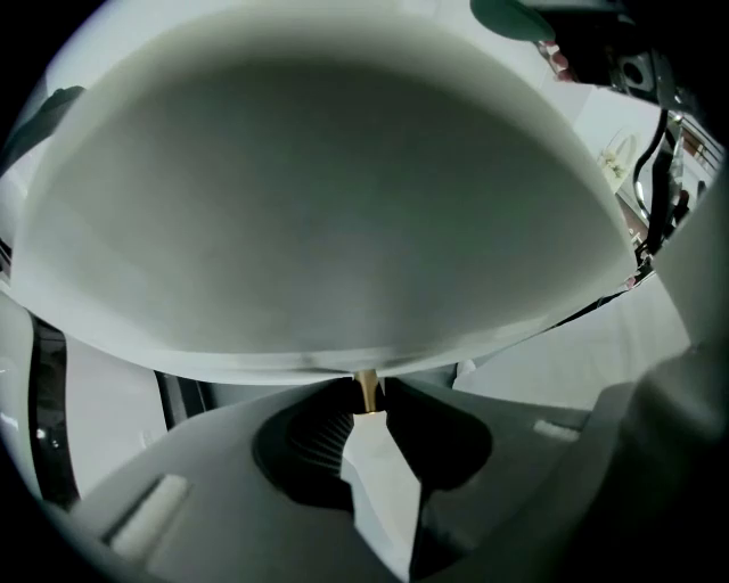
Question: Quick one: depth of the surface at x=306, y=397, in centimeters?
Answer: 6.4

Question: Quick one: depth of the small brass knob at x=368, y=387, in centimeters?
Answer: 9.6

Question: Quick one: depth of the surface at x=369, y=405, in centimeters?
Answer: 9.4

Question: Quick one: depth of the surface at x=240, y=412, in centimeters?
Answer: 4.9

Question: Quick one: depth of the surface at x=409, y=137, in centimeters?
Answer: 2.7

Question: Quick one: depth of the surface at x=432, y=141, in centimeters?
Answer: 2.7

